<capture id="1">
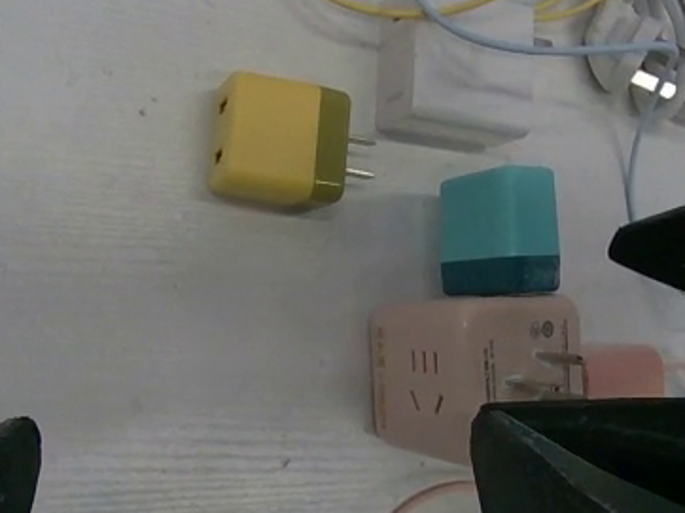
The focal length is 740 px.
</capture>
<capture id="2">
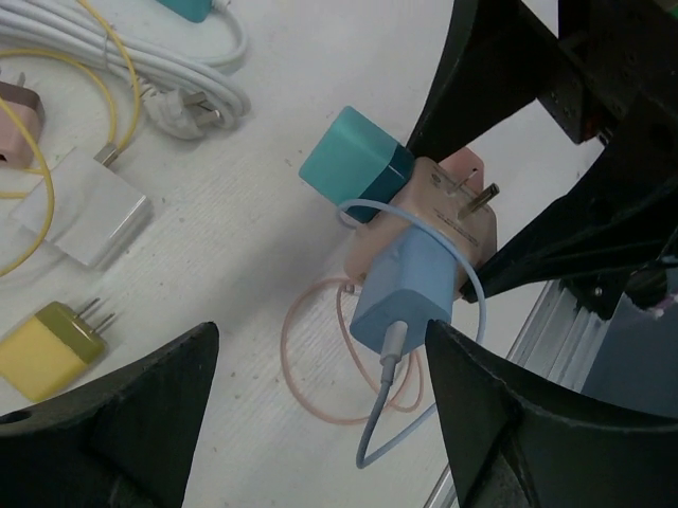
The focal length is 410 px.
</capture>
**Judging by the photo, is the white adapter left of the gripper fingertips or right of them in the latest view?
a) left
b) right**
a

